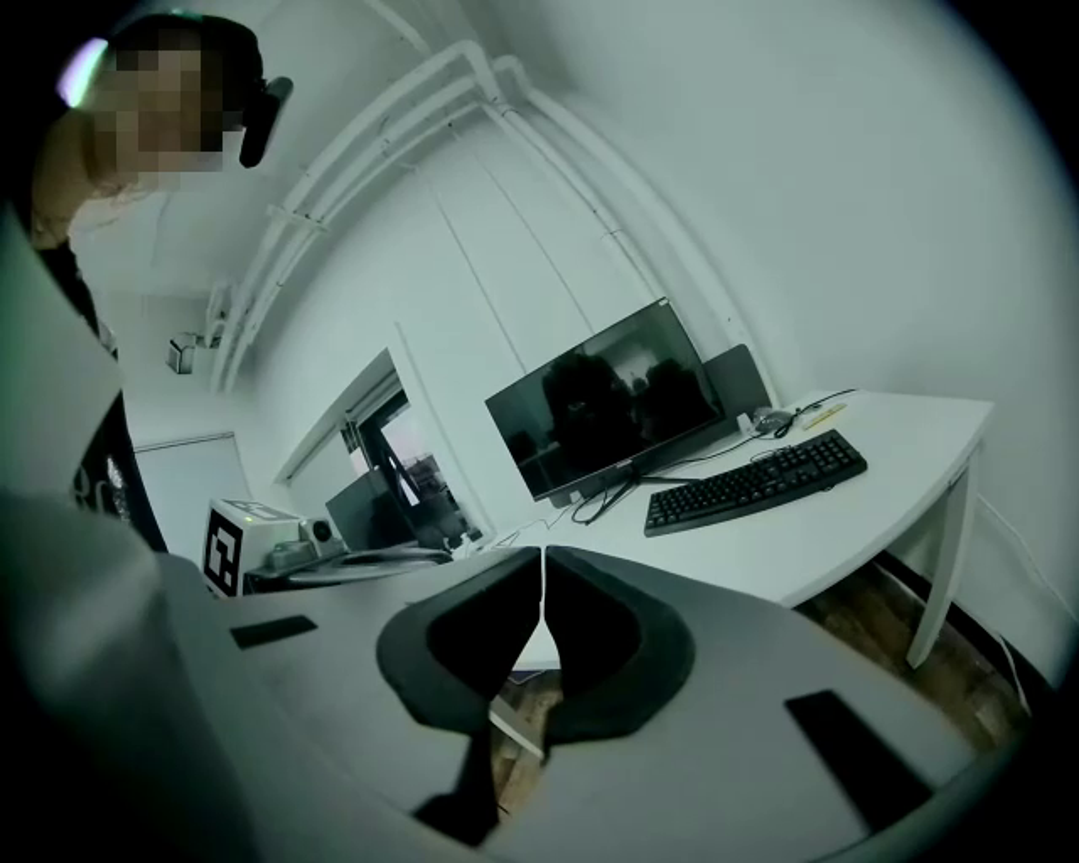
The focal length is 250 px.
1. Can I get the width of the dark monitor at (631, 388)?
362 mm
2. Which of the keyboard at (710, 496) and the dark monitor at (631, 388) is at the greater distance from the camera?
the dark monitor
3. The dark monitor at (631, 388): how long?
615 mm
